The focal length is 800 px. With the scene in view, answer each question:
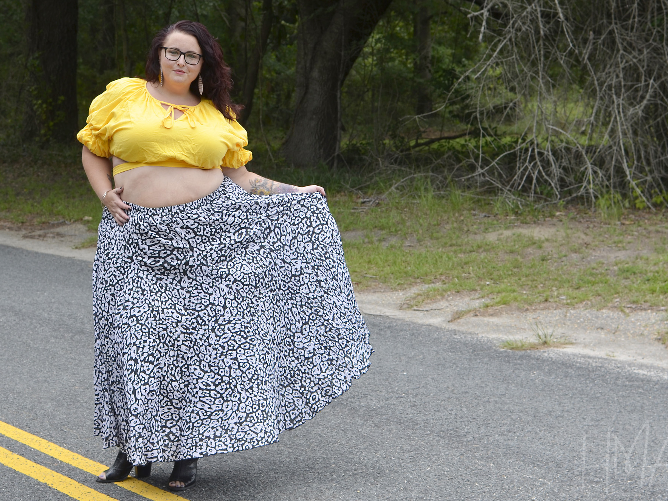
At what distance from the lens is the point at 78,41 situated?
2713cm

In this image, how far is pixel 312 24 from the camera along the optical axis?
14933 millimetres

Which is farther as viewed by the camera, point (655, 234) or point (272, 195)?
point (655, 234)

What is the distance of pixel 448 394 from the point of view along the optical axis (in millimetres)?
4815

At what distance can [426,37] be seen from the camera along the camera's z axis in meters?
18.1

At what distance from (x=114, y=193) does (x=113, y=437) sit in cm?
104

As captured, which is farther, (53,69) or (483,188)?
(53,69)

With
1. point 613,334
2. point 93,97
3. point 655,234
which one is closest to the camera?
point 613,334

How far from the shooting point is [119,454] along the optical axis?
356 centimetres

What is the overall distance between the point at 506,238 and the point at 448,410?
5.33m

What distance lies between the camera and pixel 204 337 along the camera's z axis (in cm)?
329

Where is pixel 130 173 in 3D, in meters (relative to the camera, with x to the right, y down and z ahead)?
(-0.87, -0.33, 3.40)

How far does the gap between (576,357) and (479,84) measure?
606cm

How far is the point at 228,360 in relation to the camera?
3.30 meters

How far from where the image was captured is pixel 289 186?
151 inches

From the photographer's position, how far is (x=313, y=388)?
11.7 ft

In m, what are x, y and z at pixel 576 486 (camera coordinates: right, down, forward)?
(1.08, 1.05, 3.58)

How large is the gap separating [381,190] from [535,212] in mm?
2892

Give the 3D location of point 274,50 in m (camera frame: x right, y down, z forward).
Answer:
(-1.54, -5.17, 20.71)

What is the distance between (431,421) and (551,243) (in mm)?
5253

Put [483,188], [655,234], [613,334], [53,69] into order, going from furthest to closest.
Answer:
1. [53,69]
2. [483,188]
3. [655,234]
4. [613,334]

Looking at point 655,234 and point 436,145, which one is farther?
point 436,145

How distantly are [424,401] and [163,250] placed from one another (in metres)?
2.06
